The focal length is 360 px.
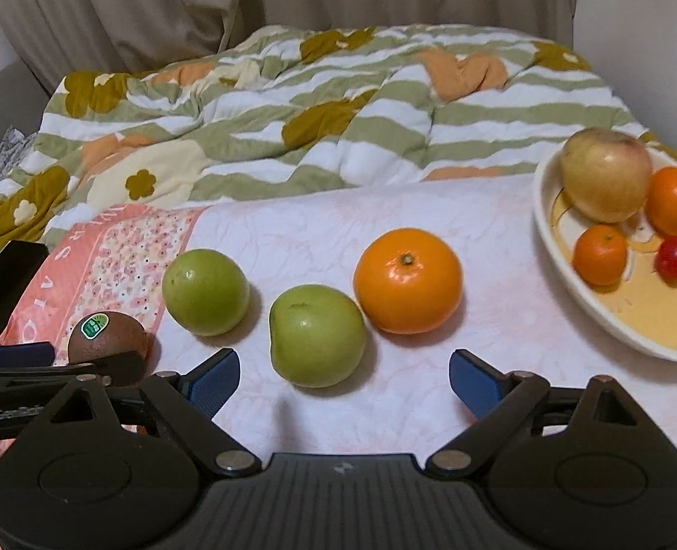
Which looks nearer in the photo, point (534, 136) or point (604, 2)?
point (534, 136)

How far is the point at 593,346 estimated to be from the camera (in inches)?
6.96

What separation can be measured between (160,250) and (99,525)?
27.9 cm

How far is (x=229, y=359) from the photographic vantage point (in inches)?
4.84

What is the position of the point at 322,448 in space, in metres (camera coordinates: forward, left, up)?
(0.176, 0.008, -0.090)

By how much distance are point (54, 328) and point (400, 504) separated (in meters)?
0.332

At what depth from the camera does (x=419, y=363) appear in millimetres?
195

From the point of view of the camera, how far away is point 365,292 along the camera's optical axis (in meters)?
0.189

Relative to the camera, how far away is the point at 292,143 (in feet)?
2.109

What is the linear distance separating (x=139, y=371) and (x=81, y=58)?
1.527 metres

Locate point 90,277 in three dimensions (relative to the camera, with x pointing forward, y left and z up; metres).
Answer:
(0.282, 0.226, -0.004)

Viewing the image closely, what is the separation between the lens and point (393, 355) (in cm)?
20.1

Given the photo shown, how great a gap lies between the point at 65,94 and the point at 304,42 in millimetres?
751

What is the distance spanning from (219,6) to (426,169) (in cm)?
92.5

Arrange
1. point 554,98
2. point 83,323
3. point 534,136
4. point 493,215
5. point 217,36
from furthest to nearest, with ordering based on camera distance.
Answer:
point 217,36 > point 554,98 > point 534,136 > point 493,215 > point 83,323

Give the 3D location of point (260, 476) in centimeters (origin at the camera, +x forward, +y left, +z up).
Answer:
(5.4, 1.3, -3.3)

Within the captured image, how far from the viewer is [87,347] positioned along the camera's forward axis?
0.191m

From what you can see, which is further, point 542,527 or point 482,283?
point 482,283

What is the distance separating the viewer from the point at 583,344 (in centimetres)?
17.9

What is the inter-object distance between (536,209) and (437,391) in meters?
0.123

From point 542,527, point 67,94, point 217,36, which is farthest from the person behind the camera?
point 217,36

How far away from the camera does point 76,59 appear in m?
1.010
